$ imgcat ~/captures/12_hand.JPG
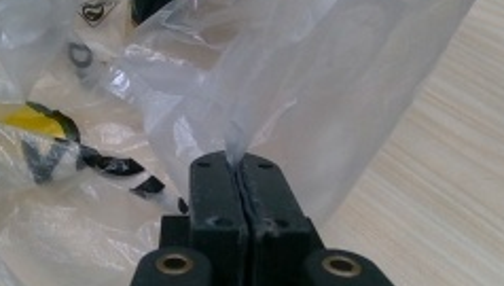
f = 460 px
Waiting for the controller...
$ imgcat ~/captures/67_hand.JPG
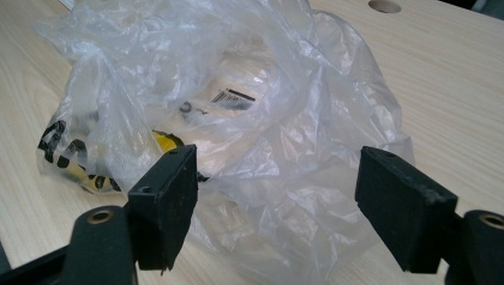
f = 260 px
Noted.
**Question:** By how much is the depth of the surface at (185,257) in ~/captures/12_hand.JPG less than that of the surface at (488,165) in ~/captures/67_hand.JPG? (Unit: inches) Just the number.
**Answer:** 5.6

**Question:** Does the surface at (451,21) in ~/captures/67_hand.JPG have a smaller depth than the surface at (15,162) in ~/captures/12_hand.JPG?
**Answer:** No

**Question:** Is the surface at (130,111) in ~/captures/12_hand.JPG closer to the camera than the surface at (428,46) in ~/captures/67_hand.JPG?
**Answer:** Yes

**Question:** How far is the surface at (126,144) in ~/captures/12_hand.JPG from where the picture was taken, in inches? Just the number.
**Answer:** 7.7

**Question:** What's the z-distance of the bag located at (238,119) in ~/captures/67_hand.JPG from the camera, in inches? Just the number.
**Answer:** 9.2

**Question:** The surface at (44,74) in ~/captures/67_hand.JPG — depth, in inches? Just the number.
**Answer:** 11.0

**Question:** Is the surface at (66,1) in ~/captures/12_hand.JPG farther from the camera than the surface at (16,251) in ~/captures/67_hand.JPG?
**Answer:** Yes

